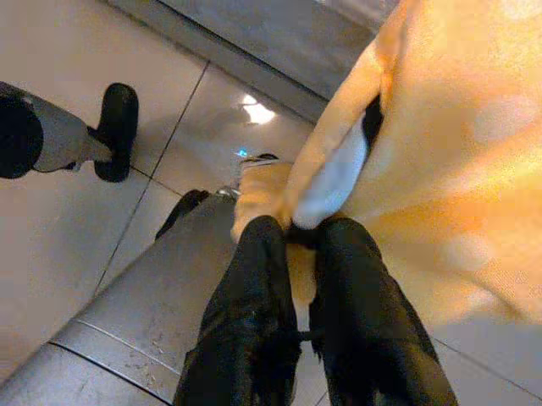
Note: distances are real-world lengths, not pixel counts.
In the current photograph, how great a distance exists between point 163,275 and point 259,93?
0.50 meters

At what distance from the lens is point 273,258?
0.247 ft

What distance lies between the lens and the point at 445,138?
8.0 centimetres

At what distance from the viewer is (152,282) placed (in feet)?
0.54

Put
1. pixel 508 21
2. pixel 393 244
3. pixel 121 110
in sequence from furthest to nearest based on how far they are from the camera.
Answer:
pixel 121 110
pixel 393 244
pixel 508 21

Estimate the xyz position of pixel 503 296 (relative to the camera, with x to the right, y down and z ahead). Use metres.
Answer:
(0.065, 0.026, 0.096)

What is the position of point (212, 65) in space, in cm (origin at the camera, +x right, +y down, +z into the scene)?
(-10.2, -24.2, 60.8)

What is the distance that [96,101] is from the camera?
0.62 meters

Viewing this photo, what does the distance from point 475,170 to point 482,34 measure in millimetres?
31

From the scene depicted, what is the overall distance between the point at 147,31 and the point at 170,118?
0.15 metres

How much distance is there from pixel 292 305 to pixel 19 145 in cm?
39.3

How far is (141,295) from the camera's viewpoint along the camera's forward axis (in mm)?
157

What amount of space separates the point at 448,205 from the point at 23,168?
1.360 feet

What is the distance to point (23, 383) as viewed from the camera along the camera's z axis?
12.6 cm

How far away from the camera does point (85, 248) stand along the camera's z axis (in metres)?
0.68

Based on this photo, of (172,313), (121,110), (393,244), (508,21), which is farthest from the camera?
(121,110)

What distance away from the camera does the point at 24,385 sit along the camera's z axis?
12.5cm

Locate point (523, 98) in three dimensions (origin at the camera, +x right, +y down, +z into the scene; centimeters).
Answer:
(5.3, -2.2, 7.1)

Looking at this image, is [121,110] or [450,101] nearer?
[450,101]

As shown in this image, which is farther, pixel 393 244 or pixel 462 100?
pixel 393 244

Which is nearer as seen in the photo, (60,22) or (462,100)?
(462,100)

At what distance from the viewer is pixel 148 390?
0.13 meters

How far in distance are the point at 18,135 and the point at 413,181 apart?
39.9cm
